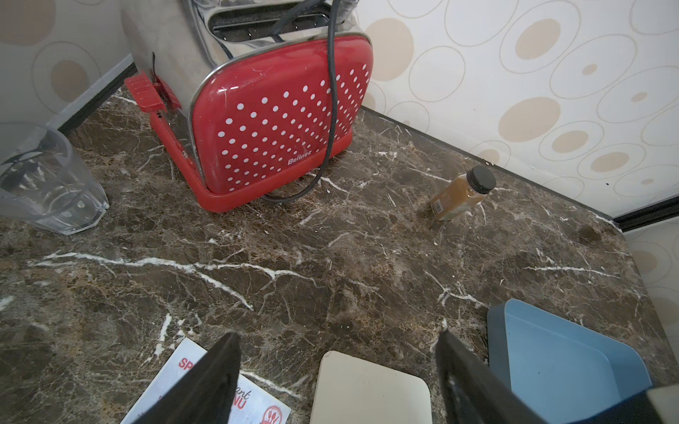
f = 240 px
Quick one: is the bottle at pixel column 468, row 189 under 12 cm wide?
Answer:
yes
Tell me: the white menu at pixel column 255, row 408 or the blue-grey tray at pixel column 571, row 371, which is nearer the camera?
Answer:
The white menu is the nearer one.
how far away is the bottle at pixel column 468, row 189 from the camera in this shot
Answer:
37.2 cm from the camera.
